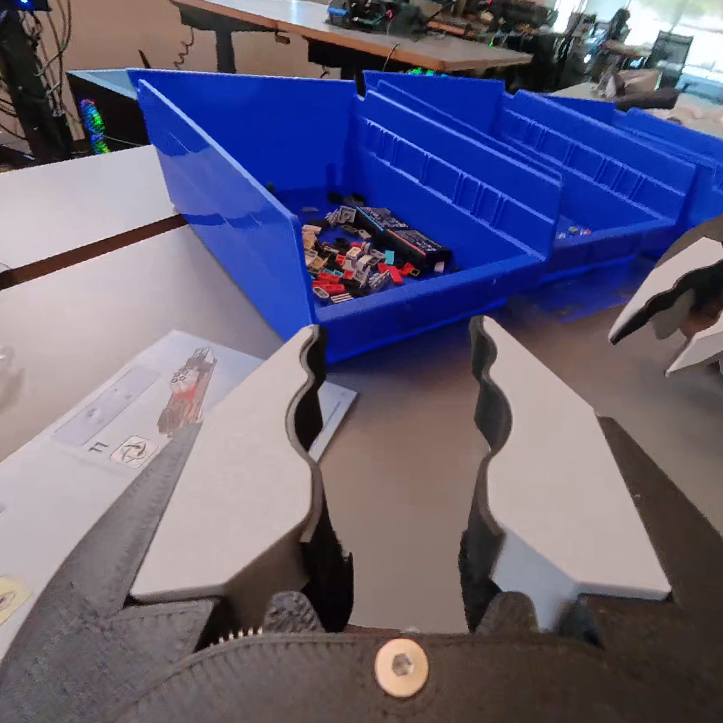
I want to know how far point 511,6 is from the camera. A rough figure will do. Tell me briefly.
The distance from the camera to point 511,6 is 335 cm.

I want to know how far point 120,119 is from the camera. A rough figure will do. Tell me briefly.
The distance from the camera to point 120,119 is 169 cm.

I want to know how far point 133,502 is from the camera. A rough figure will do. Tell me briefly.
The distance from the camera to point 133,502 is 8 cm.

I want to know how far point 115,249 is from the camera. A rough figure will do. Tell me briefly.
The distance from the camera to point 115,249 is 36 cm.

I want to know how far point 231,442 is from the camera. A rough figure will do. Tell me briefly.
The distance from the camera to point 231,442 is 9 cm.

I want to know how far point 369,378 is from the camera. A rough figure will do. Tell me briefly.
The distance from the camera to point 369,378 is 28 cm.

